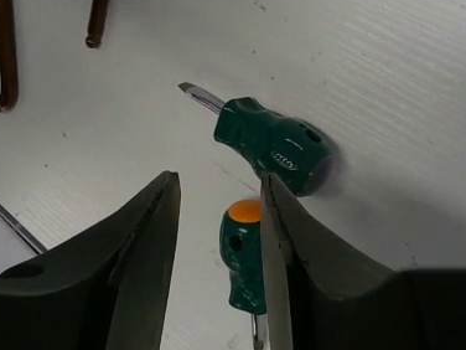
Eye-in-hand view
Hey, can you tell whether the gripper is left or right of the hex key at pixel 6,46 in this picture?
right

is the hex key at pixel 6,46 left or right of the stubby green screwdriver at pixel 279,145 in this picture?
left

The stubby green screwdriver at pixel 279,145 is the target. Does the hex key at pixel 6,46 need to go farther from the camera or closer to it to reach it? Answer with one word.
closer

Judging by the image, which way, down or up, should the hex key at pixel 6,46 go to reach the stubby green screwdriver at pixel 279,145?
down

